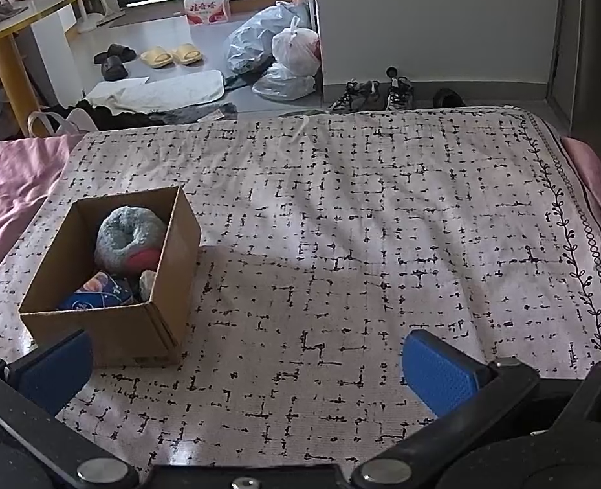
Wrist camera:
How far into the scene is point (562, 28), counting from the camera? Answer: 56.1in.
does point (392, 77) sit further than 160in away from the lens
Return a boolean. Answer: False
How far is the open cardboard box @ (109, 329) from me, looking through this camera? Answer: 16.4in.
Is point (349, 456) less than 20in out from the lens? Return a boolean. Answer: True
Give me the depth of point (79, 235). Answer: 21.9in.
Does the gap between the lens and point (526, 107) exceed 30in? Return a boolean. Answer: True
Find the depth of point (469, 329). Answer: 18.4in.
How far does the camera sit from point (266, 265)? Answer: 22.4in.
